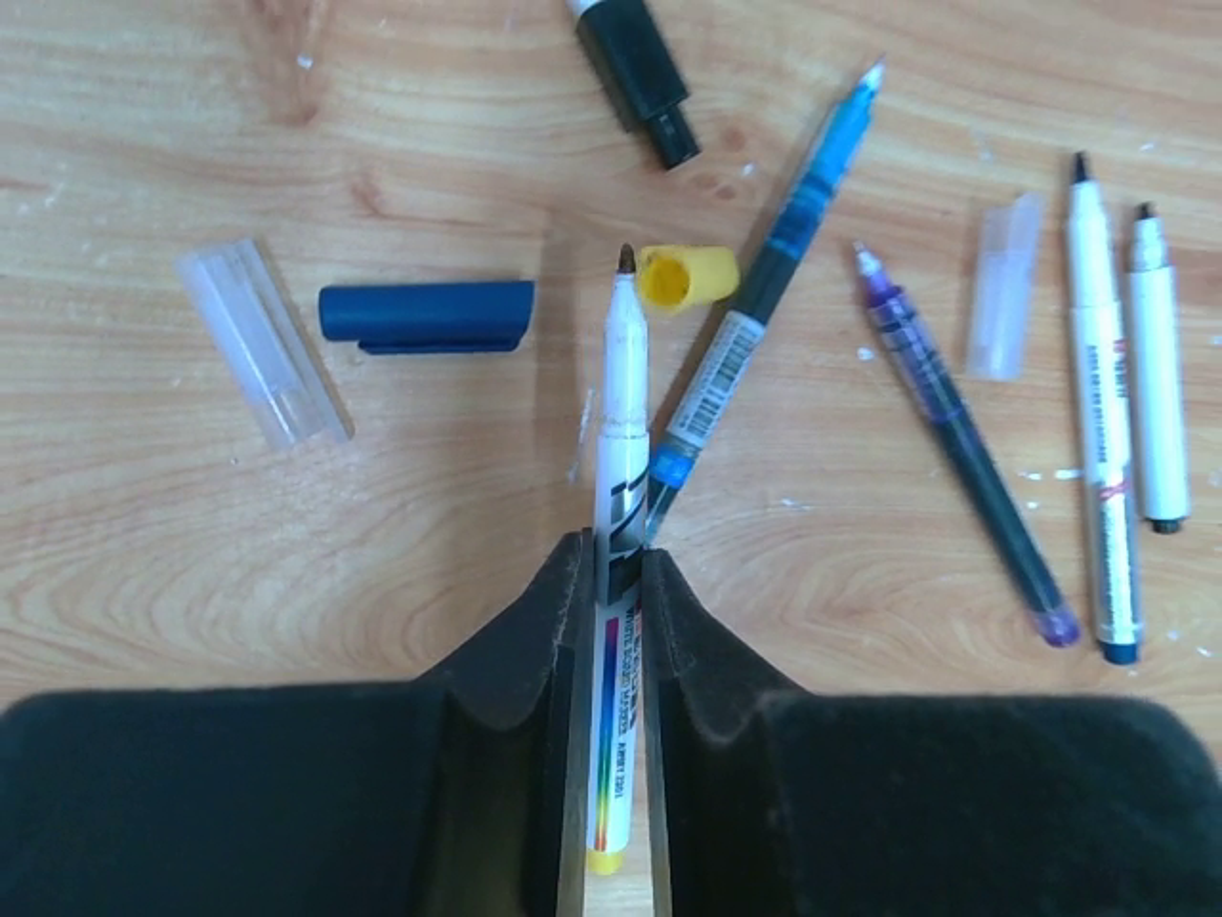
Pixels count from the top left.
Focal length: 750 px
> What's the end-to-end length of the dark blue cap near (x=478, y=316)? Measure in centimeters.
4.1 cm.
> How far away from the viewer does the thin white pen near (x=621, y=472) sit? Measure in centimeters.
13.6 cm.
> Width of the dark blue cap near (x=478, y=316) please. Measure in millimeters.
14 mm.
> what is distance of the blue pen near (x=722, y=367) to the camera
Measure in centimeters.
16.3 cm.
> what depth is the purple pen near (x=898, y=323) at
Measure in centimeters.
17.0 cm.
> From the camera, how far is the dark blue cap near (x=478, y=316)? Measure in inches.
5.9 in.
